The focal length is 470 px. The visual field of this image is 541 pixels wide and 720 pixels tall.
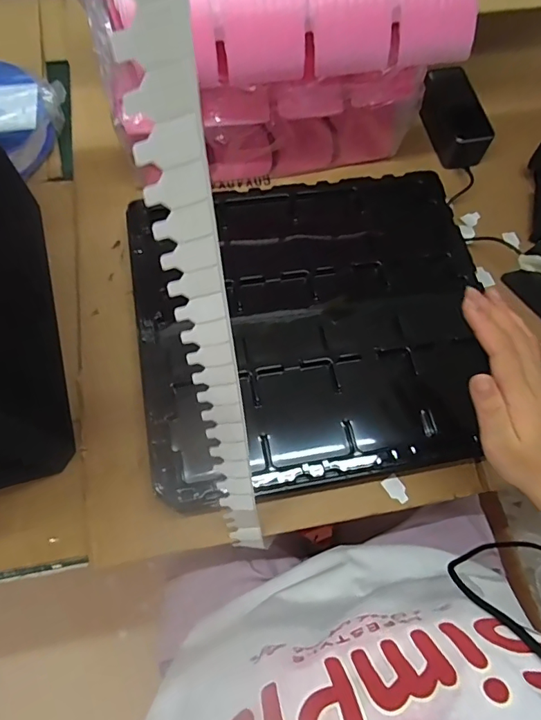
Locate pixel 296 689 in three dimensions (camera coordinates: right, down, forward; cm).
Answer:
(1.5, 19.1, 27.3)

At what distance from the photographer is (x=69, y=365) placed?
0.511 meters

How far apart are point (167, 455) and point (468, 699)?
292 mm

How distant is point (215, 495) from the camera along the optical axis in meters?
0.436

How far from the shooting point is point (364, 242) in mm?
535

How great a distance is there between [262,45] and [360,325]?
28.1 centimetres

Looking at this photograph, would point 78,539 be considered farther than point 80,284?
No

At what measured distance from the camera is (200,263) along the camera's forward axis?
9.66 inches

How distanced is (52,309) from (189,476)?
256mm

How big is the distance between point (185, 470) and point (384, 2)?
463 millimetres

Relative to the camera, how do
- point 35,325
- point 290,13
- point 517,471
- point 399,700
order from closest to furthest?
point 399,700, point 517,471, point 290,13, point 35,325

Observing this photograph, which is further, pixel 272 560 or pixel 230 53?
pixel 272 560

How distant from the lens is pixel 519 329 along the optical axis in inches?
14.68

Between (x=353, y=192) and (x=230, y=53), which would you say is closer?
(x=230, y=53)

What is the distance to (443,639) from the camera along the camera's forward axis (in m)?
0.284

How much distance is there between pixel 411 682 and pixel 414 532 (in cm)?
32.0

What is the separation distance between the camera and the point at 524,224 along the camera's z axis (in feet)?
1.965

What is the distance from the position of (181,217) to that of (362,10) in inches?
13.59

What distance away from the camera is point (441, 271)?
1.737ft

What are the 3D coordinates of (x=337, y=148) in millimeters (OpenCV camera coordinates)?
(87, -275, 611)

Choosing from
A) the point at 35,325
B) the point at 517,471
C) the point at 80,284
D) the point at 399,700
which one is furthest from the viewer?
the point at 80,284

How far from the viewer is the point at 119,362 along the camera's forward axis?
0.506m

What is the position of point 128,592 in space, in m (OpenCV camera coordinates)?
(-0.337, 0.552, 1.114)
